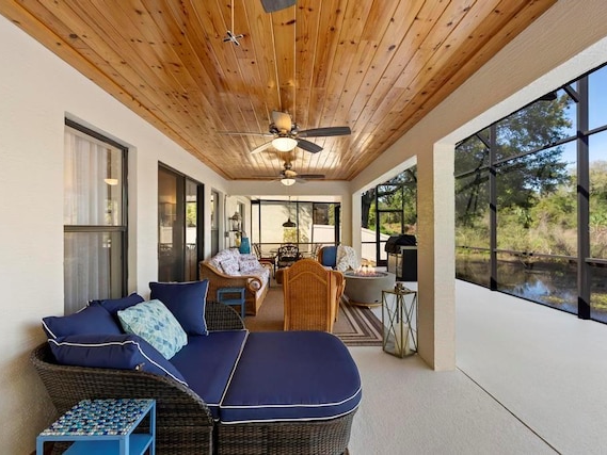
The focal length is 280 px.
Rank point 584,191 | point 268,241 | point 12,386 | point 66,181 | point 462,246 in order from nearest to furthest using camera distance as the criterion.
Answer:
point 12,386 → point 66,181 → point 584,191 → point 462,246 → point 268,241

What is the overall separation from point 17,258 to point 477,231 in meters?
7.75

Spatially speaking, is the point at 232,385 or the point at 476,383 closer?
the point at 232,385

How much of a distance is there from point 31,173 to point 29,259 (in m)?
0.52

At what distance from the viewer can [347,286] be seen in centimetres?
528

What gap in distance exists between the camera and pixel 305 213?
11360 millimetres

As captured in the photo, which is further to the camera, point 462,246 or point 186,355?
point 462,246

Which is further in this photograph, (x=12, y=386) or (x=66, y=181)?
(x=66, y=181)

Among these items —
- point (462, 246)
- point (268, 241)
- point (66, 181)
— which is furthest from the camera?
point (268, 241)

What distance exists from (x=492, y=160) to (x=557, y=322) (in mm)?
3645

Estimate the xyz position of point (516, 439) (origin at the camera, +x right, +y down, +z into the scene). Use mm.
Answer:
(1411, 1402, 1848)

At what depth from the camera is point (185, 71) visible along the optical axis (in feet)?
7.11

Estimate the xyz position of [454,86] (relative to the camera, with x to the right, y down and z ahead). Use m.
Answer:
(1.25, -1.16, 2.32)

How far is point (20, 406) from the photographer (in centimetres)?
168

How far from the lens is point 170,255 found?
4.05 m

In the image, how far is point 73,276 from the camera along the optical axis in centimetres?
225

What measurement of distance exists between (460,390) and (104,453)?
2.54 metres

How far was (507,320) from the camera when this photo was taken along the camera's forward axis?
4.26 metres

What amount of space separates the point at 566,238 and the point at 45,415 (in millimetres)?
6688

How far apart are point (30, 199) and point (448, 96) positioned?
3150mm

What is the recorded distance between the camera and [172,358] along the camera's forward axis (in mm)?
2050

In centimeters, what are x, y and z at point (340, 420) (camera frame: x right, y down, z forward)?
(21, 106, 156)

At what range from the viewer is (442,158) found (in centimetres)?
277
